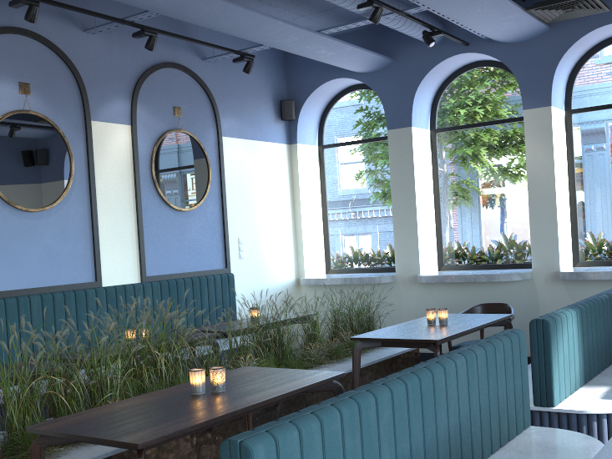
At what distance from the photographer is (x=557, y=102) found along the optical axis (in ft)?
25.1

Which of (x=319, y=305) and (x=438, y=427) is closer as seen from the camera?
(x=438, y=427)

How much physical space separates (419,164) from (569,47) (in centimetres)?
205

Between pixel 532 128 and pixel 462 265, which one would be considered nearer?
pixel 532 128

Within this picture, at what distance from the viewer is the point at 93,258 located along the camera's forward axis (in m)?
6.83

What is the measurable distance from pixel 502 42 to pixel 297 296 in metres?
3.88

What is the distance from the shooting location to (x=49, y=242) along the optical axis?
6458mm

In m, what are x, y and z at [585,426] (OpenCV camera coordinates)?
(1.54, 1.09, 4.00)

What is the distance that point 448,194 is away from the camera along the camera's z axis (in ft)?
28.5

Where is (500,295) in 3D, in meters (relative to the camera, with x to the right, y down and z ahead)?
(2.08, 0.70, 7.84)

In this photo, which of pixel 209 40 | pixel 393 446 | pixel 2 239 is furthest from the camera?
pixel 209 40

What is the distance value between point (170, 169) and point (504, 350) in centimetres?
494

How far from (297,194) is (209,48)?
6.95 ft

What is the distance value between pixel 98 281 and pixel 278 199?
115 inches

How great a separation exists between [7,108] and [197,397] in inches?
149

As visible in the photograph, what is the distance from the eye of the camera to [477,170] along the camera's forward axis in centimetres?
849

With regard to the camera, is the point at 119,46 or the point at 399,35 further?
the point at 399,35

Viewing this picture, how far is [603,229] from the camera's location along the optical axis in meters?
7.69

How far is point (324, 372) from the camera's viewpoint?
13.0 feet

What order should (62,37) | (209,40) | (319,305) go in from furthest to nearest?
1. (319,305)
2. (209,40)
3. (62,37)

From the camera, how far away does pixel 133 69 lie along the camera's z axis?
7.35 m

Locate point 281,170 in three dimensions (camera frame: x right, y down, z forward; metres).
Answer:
(-0.30, -0.73, 9.22)

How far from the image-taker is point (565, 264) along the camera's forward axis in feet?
25.0
